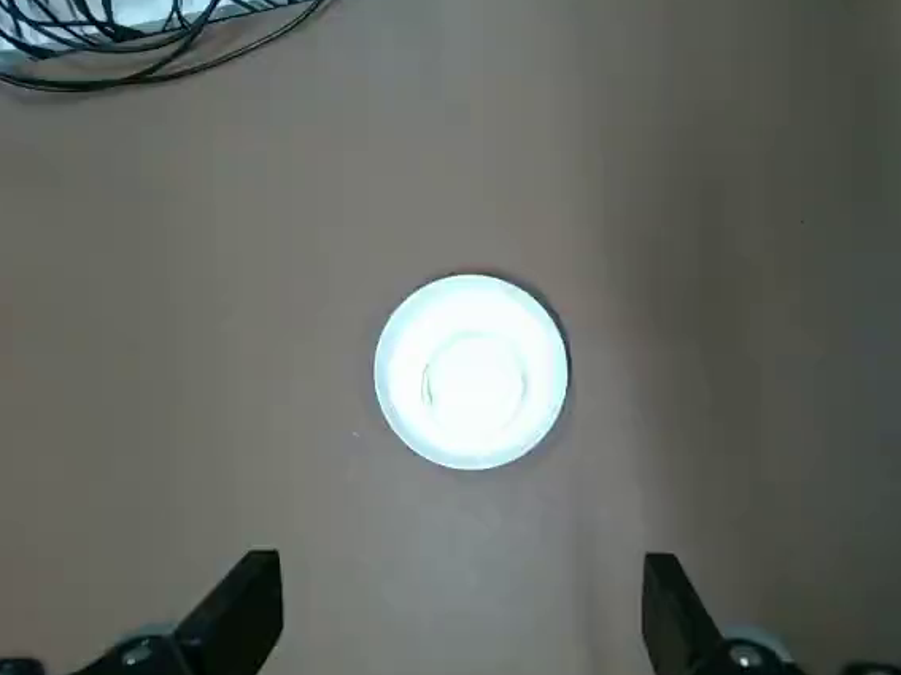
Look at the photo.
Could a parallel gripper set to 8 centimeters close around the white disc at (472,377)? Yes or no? no
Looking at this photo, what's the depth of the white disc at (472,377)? roughly 23.7 inches
